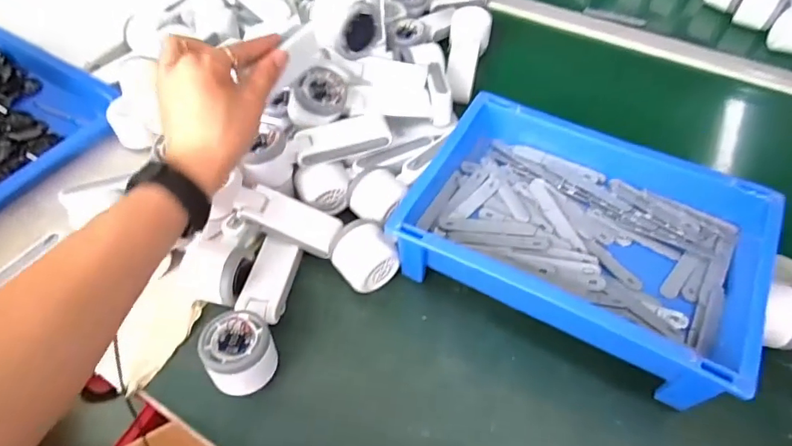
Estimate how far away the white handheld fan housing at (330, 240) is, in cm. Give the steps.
Edges: (242, 188), (390, 280)
Real size ≈ 17.8 cm
Size in pixels = √((390 - 242)² + (280 - 188)²) = 174 px
Focal length ≈ 470 px
Depth = focal length × real size / size in pixels = 470 × 17.8 / 174 = 48.1 cm
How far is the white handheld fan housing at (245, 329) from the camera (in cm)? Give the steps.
Edges: (267, 236), (232, 396)
Real size ≈ 15.4 cm
Size in pixels = √((267 - 232)² + (396 - 236)²) = 164 px
Depth = focal length × real size / size in pixels = 470 × 15.4 / 164 = 44.1 cm
